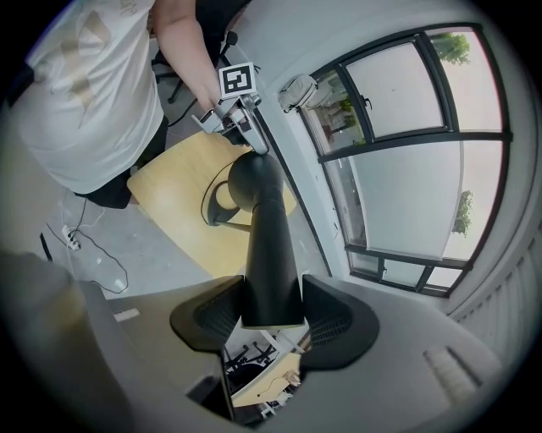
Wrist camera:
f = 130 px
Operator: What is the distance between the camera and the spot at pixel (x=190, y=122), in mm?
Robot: Measured from the camera, the spot at pixel (x=190, y=122) is 1006 millimeters away.
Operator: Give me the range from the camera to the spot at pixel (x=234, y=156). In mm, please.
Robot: The z-distance from the camera to the spot at pixel (x=234, y=156) is 552 millimeters.
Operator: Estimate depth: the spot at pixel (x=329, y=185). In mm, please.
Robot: In this image, the depth of the spot at pixel (x=329, y=185) is roughly 1688 millimeters.
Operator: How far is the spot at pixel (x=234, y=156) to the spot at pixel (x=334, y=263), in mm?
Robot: Straight-line distance, the spot at pixel (x=234, y=156) to the spot at pixel (x=334, y=263): 2466 millimeters.
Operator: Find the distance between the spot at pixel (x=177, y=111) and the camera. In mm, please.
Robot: Along the camera's viewing axis, the spot at pixel (x=177, y=111) is 909 millimeters out.
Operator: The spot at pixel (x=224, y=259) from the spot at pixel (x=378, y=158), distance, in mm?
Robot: The direct distance between the spot at pixel (x=224, y=259) and the spot at pixel (x=378, y=158) works out to 1654 millimeters.
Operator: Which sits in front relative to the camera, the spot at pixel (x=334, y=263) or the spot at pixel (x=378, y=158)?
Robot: Of the spot at pixel (x=334, y=263) and the spot at pixel (x=378, y=158), nearest the camera position is the spot at pixel (x=378, y=158).
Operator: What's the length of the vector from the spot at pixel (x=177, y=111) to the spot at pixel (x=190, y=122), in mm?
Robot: distance from the spot at pixel (x=177, y=111) to the spot at pixel (x=190, y=122) is roughly 199 millimeters
